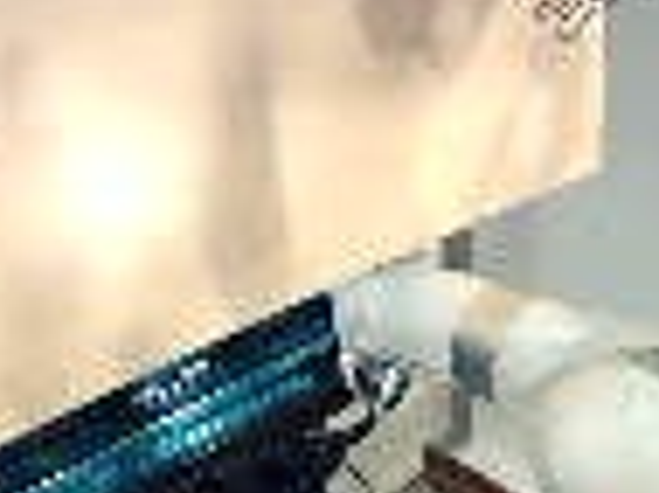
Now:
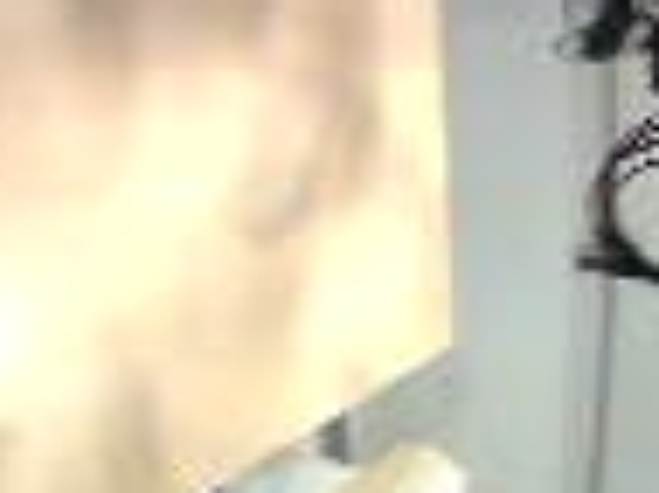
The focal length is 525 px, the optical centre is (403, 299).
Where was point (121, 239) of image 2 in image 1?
out of view
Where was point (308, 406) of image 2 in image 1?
[437, 212]
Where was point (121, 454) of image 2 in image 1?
[221, 238]
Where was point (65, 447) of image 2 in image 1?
[156, 224]
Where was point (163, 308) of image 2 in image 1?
[275, 72]
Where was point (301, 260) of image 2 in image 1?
[437, 41]
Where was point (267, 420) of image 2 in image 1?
[390, 220]
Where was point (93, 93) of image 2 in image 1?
out of view
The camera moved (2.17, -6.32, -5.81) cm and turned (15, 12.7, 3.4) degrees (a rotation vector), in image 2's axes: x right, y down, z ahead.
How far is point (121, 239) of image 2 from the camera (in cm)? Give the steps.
In image 1: out of view, so can't triangulate
Depth by eye ≈ 34.7 cm
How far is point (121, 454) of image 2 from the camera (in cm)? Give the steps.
In image 1: (221, 238)
Lens distortion: too large to triangulate
Depth by eye ≈ 35.5 cm
